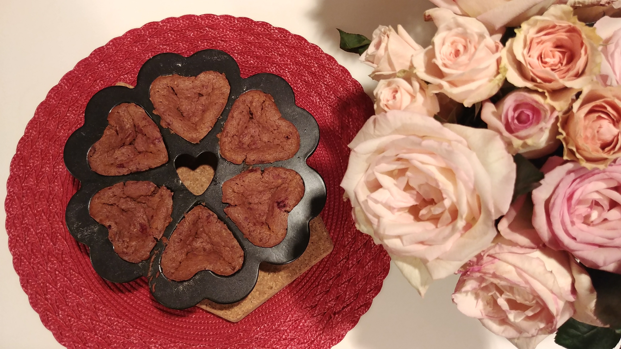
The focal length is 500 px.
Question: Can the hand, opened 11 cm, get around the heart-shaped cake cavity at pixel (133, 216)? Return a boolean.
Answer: True

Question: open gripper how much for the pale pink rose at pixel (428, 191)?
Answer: 10.3 cm.

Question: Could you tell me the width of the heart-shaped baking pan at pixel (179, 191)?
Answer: 24.7 cm.

